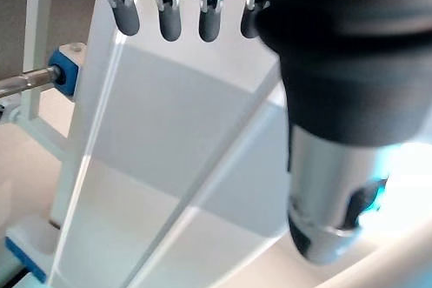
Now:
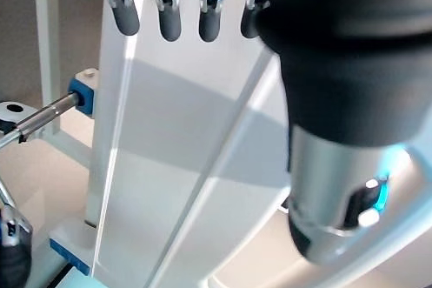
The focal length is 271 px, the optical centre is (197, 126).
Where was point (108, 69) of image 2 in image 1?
[97, 38]
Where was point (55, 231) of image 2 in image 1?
[12, 229]
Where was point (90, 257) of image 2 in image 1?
[49, 263]
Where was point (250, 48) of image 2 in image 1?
hidden
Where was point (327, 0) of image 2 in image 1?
on the gripper
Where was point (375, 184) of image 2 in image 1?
on the gripper
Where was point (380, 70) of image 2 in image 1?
on the gripper
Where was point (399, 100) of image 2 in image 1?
on the gripper
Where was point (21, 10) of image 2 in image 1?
out of view
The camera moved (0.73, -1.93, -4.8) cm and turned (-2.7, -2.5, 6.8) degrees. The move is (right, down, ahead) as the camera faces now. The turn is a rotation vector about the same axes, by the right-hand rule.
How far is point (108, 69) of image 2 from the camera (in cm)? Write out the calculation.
Match in image 1: (97, 38)
Lens distortion: small
With the camera's turn undone = (97, 38) rotated by (2.7, 2.5, -6.8) degrees = (98, 37)
Shift in y = 37 - 69 = -32 px
Pixels from centre = 37 - 126 = -89 px
Depth = (focal length * move down - pixels from centre * move ahead) / shift = (271 * (-1.93) - (-89) * (-4.8)) / (-32) = (-523.03 - 427.2) / (-32) = -950.23 / (-32) = 29.7 cm
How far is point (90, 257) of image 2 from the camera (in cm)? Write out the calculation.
Match in image 1: (49, 263)
Lens distortion: small
With the camera's turn undone = (49, 263) rotated by (2.7, 2.5, -6.8) degrees = (83, 260)
Shift in x = 83 - 90 = -7 px, too small to triangulate
Depth: about 49.0 cm
